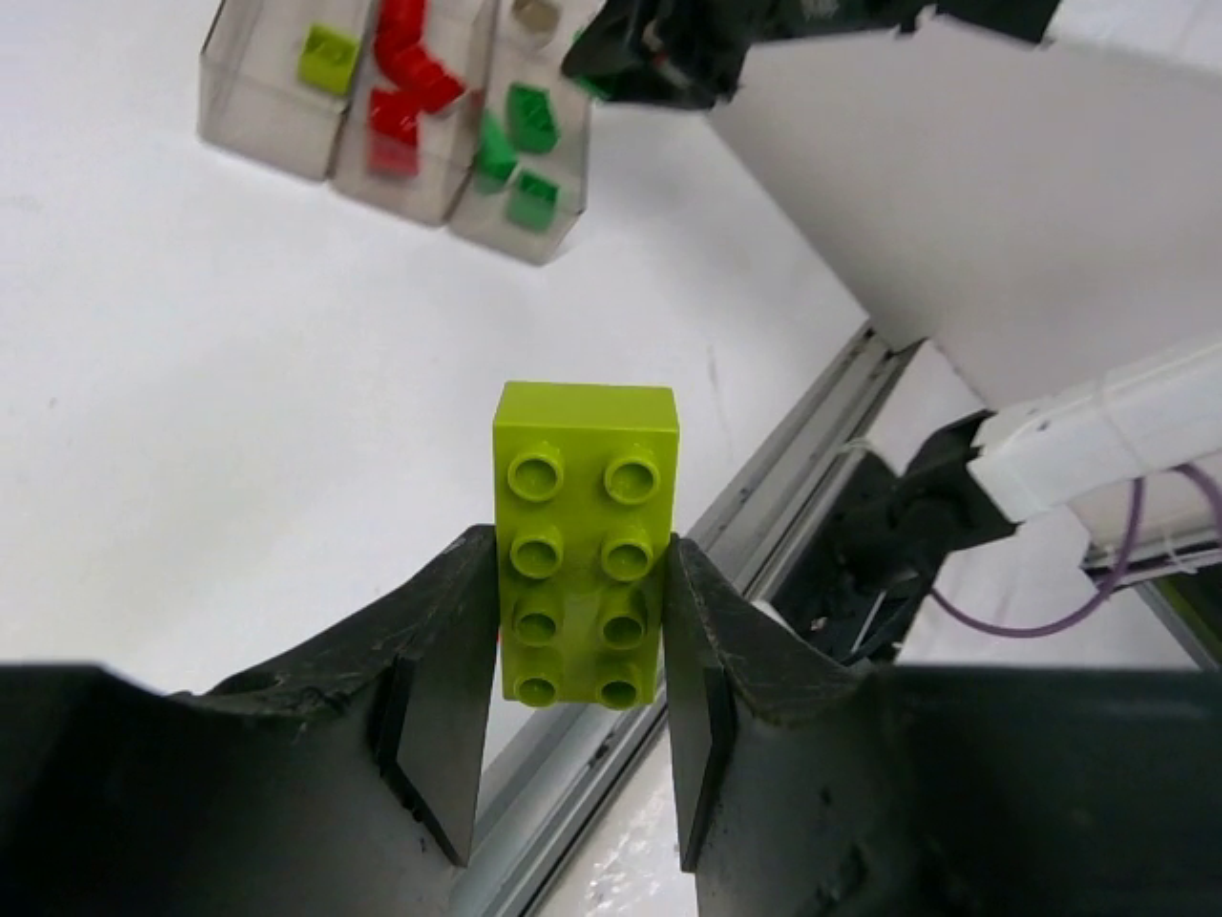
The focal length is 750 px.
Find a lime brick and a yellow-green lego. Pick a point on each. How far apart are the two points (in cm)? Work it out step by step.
Lime brick: pixel (329, 52), depth: about 49.3 cm
Yellow-green lego: pixel (583, 453), depth: about 13.0 cm
Gap in the image plane: about 32.8 cm
Depth gap = 49.3 - 13.0 = 36.3 cm
Distance = sqrt(gap in the image plane^2 + depth gap^2) = sqrt(32.8^2 + 36.3^2) = 48.9 cm
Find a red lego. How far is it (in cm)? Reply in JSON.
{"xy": [392, 138], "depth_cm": 49.1}
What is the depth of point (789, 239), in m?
0.723
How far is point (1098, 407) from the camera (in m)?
0.406
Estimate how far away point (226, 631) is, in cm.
35.5
